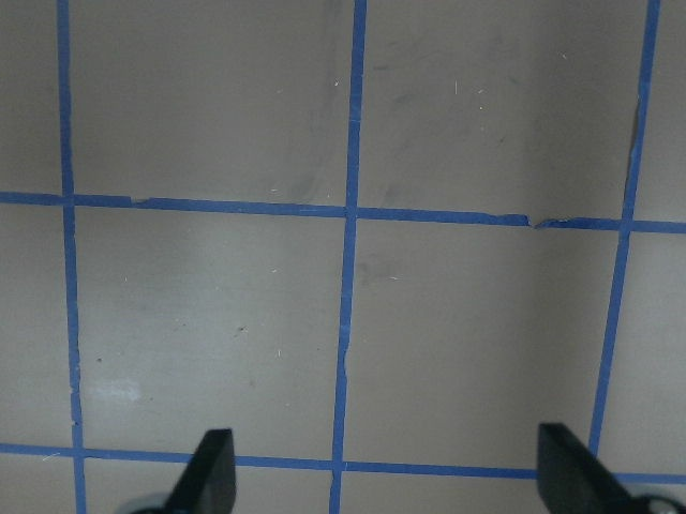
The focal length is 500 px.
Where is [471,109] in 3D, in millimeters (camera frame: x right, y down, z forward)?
(105, -124, 414)

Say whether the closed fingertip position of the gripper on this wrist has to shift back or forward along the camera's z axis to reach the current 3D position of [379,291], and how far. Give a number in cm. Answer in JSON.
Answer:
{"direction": "forward", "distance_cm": 28.0}

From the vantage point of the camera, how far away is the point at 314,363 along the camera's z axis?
1.484ft

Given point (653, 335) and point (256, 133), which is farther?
point (653, 335)

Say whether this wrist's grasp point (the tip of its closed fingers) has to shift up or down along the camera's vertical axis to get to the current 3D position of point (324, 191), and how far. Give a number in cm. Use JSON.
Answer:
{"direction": "up", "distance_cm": 11.6}

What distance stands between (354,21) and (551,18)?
0.524 ft

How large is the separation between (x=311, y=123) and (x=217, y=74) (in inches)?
3.41

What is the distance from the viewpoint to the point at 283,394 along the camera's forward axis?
45.8cm

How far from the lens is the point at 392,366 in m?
0.45

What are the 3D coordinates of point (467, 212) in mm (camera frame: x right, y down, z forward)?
(106, -40, 428)

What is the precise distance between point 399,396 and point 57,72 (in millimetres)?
405

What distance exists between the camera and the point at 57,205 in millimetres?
430

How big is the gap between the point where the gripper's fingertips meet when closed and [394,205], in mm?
289

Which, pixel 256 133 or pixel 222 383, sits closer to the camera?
pixel 256 133

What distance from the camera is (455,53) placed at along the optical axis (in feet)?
1.33

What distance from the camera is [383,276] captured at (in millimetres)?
438

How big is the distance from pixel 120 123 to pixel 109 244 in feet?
0.34

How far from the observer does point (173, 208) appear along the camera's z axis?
0.43m

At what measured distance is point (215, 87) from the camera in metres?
0.41

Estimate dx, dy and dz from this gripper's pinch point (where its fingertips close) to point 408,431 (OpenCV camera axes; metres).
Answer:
(0.048, 0.103, 0.303)

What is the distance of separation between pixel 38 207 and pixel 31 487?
0.895 feet

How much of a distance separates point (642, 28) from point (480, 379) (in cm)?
32.5

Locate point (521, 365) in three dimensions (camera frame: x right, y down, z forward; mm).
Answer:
(161, 97, 452)

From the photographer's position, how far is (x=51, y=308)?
44.6cm

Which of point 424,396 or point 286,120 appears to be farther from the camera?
point 424,396
